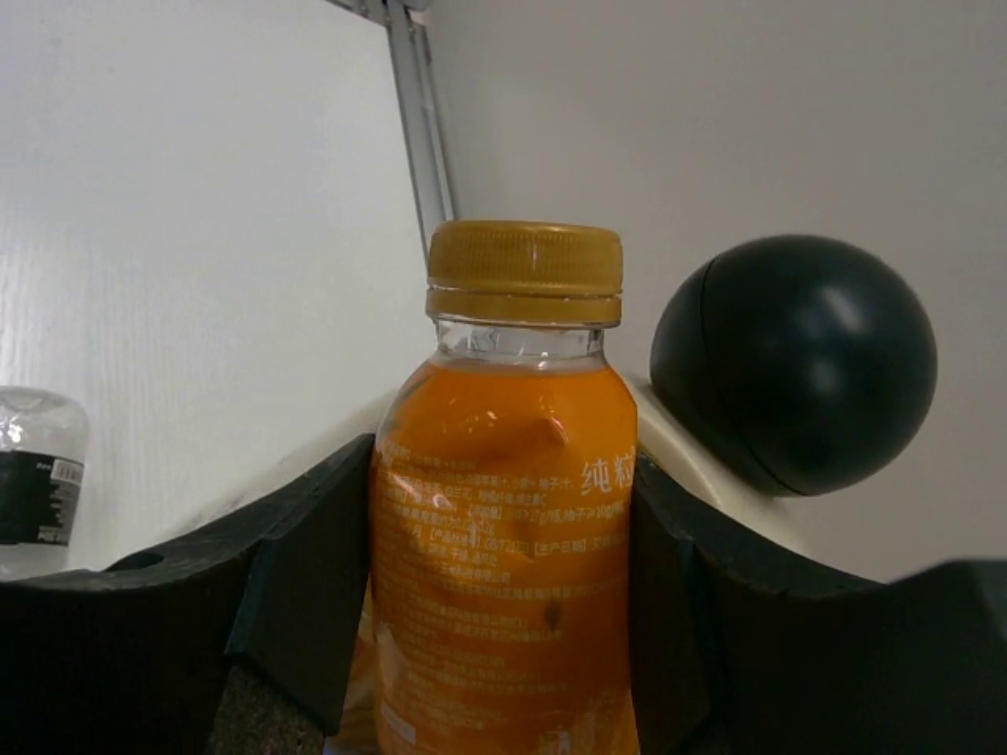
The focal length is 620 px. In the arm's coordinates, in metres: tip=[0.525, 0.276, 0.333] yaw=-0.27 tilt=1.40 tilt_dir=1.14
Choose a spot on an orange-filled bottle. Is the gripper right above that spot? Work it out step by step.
Orange-filled bottle: at (505, 455)
Spot straight below the gripper: (493, 452)
Error right in the image ≈ -0.024 m
Error up in the image ≈ -0.015 m
Image right, in the arm's axes = (cos(yaw), sin(yaw)) = (cos(-0.27), sin(-0.27)) = (0.964, -0.267)
Image up, in the arm's axes = (-sin(yaw), cos(yaw)) = (0.267, 0.964)
Move = error right · image right + error up · image up = -0.024 · (0.964, -0.267) + (-0.015) · (0.267, 0.964) = (-0.027, -0.008) m
New position = tip + move = (0.525, 0.276) + (-0.027, -0.008) = (0.498, 0.268) m
Length of the move = √((-0.027)² + (-0.008)²) = 0.028 m
Lined up (within 0.02 m)? 0.028 ≥ 0.02, so no
